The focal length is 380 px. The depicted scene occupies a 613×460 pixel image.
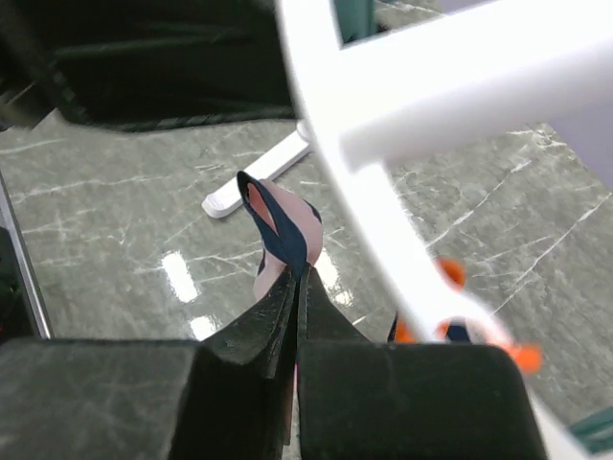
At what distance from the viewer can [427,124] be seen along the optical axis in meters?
0.063

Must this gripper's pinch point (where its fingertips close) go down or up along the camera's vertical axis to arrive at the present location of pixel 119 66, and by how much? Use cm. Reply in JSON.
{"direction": "up", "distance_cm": 6.1}

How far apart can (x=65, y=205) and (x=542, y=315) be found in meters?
0.637

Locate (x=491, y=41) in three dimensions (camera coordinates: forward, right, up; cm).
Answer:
(6.2, 3.0, 3.1)

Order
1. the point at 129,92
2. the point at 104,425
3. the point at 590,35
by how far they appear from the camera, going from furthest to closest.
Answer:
the point at 129,92, the point at 590,35, the point at 104,425

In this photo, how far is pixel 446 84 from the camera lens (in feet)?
0.202

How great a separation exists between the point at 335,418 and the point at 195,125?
0.099 metres

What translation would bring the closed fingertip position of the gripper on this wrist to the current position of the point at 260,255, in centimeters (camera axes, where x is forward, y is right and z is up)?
(33.4, -6.3, -1.6)

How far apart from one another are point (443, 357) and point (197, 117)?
0.098m

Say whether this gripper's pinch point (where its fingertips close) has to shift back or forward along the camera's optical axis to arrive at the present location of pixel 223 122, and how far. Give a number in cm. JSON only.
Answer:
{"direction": "back", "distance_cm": 3.9}

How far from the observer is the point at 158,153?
21.11 inches

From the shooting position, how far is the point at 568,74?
0.062 m

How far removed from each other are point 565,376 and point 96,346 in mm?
517

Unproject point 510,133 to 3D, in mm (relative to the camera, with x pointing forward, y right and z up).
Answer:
(516, 271, 130)

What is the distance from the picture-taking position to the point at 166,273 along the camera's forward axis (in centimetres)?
48.2

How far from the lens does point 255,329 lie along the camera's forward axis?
8.5cm

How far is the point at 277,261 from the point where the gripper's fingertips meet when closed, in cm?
1.2

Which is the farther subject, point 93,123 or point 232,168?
point 232,168

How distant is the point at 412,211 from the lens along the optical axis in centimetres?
48.9

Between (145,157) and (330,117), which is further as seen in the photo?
(145,157)

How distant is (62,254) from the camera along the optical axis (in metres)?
0.499

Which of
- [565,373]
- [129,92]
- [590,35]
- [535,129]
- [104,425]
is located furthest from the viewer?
[535,129]

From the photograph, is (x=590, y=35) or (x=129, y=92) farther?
(x=129, y=92)

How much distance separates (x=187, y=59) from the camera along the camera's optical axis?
0.099 m

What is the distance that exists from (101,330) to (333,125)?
0.505 m

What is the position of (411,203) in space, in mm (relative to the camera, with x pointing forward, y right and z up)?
(493, 128, 32)
